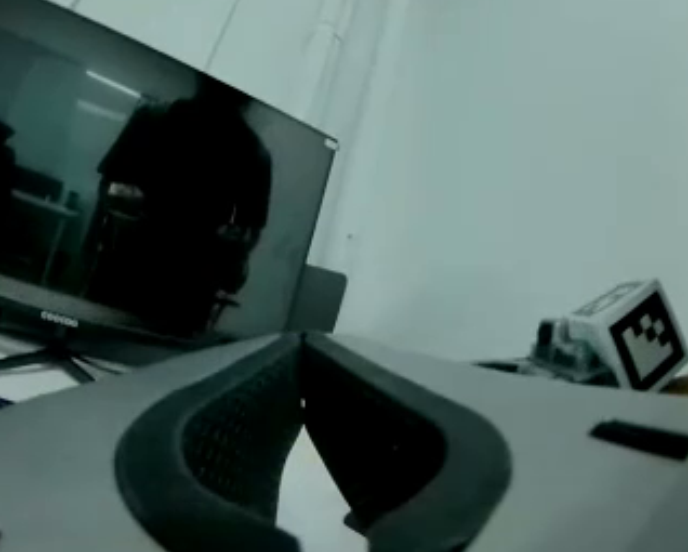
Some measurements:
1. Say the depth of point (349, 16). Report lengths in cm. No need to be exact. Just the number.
68
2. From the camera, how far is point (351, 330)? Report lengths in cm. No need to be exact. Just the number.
96
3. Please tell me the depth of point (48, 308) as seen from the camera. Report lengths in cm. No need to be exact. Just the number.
31
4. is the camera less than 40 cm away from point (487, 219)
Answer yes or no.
No
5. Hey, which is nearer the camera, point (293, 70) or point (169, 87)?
point (169, 87)
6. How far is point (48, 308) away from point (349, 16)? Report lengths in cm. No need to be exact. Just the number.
90
